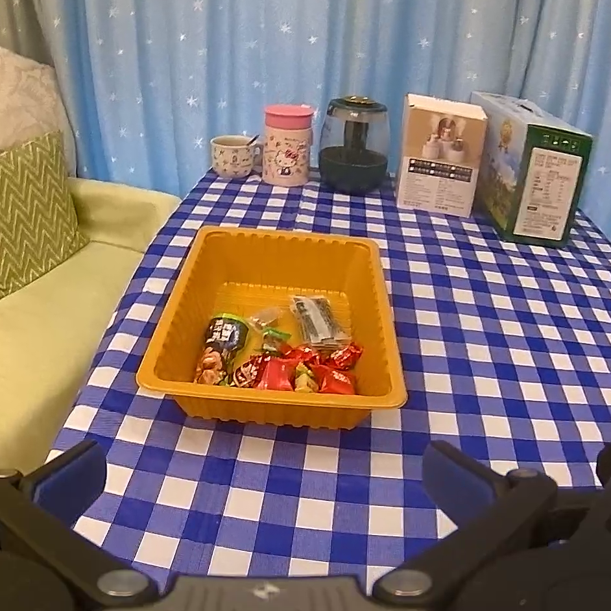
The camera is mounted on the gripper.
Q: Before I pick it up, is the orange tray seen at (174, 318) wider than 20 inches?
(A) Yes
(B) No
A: B
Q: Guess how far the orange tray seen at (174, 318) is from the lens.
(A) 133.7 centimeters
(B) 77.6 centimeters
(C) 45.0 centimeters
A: C
